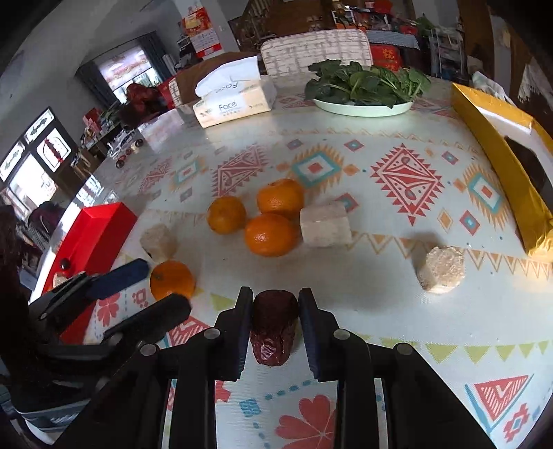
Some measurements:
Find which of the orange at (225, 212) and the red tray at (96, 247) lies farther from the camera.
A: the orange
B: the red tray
B: the red tray
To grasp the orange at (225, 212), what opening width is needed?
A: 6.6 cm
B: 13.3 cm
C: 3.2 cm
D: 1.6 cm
C: 3.2 cm
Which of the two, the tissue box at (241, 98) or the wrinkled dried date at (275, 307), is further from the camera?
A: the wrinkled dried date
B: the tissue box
B: the tissue box
